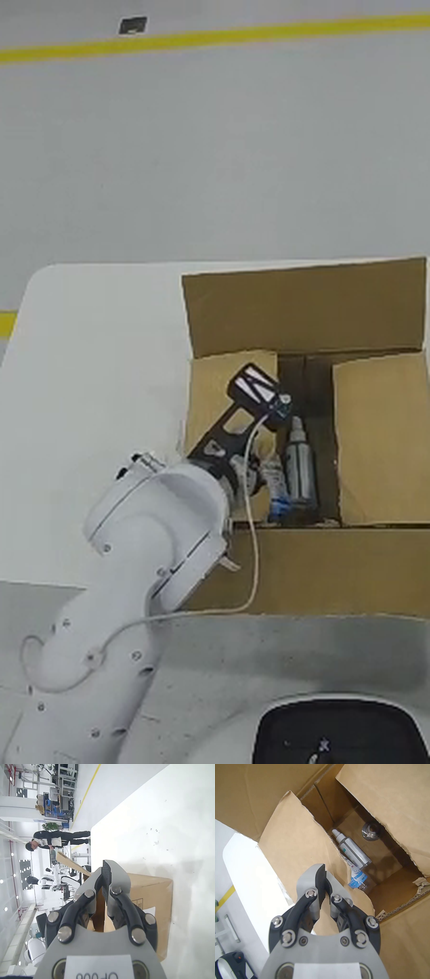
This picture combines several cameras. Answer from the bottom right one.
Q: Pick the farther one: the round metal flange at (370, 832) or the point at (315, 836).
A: round metal flange at (370, 832)
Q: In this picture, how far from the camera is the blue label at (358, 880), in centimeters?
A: 22.4
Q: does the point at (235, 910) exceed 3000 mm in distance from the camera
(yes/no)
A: No
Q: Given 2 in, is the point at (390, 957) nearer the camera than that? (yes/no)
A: No
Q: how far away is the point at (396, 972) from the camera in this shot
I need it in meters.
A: 0.099
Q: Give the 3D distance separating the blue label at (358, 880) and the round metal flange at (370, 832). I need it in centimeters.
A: 14.4
